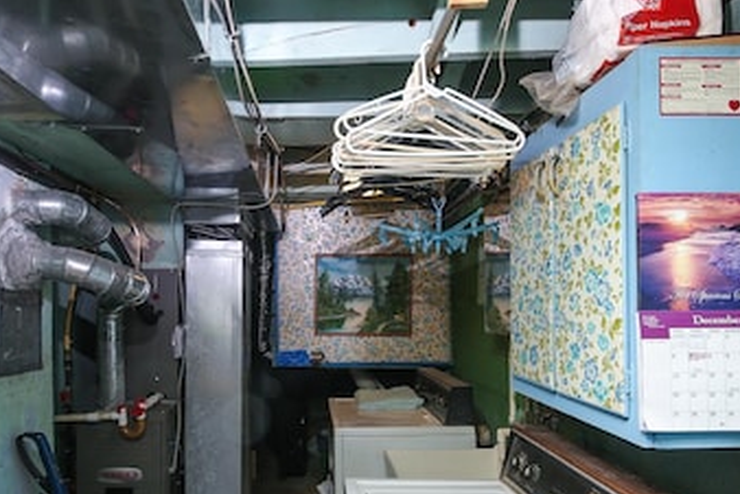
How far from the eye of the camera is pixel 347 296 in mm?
3557

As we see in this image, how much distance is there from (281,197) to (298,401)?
1.75 metres

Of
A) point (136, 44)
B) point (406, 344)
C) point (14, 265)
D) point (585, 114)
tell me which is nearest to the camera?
point (136, 44)

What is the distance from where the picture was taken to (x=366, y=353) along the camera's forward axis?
11.6 ft

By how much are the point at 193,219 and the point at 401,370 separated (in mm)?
1922

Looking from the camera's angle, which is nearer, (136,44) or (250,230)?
(136,44)

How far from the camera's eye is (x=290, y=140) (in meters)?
2.37

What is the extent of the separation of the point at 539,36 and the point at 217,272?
5.61ft

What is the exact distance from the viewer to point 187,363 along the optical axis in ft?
7.99

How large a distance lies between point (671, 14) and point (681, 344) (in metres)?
0.66

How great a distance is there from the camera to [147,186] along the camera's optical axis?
220 cm

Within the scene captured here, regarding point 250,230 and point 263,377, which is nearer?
point 250,230

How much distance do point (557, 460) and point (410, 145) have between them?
97 cm

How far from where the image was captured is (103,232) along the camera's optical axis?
1.97m

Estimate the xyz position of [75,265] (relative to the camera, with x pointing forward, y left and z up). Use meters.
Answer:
(1.71, 1.08, -0.07)

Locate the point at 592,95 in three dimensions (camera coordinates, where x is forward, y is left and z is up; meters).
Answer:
(1.26, -0.47, 0.32)

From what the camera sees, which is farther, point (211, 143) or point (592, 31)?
point (211, 143)

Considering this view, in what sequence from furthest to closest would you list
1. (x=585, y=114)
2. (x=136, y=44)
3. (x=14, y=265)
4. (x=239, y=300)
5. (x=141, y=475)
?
1. (x=239, y=300)
2. (x=141, y=475)
3. (x=14, y=265)
4. (x=585, y=114)
5. (x=136, y=44)

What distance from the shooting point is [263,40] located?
153 centimetres

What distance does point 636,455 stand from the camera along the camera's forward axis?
146cm

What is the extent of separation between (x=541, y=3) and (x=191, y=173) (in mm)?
1349

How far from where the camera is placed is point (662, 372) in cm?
101

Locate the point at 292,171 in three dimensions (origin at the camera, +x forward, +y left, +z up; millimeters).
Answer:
(2703, 436, 373)
